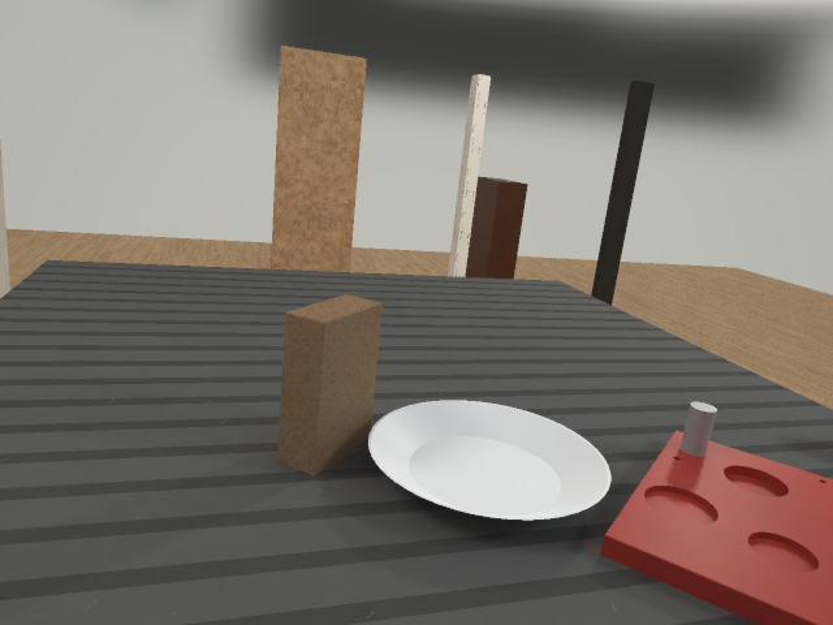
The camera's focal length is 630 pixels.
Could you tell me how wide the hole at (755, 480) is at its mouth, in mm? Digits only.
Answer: 37
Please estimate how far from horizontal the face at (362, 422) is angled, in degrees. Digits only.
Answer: 90
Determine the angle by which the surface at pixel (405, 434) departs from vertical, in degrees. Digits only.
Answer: 58
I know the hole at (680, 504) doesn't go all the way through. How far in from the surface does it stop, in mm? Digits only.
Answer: 4
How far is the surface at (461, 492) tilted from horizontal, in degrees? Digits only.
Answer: 0
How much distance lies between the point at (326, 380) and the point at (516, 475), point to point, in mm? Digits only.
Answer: 132
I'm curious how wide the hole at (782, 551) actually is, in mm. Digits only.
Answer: 32
